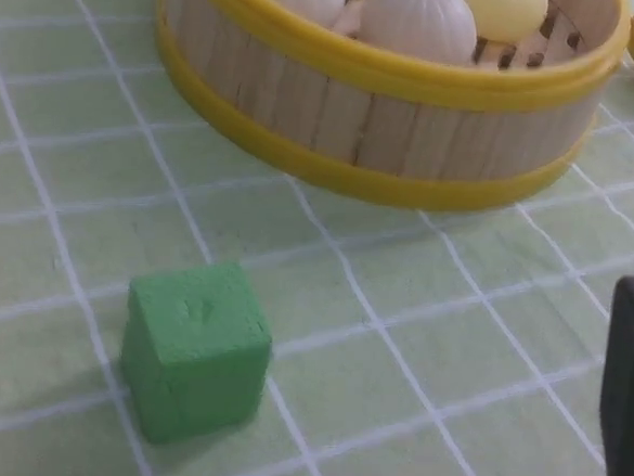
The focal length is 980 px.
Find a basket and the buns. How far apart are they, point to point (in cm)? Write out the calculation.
Basket: at (364, 113), depth ~ 37.8 cm
Buns: at (417, 15), depth ~ 41.0 cm
Offset in the image plane ~ 4.6 cm
Depth offset = 41.0 - 37.8 = 3.2 cm
Straight-line distance = sqrt(offset in the image plane**2 + depth offset**2) = sqrt(4.6**2 + 3.2**2) = 5.6 cm
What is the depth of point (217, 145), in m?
0.403
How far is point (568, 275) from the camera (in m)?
0.395
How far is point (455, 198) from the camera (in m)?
0.405
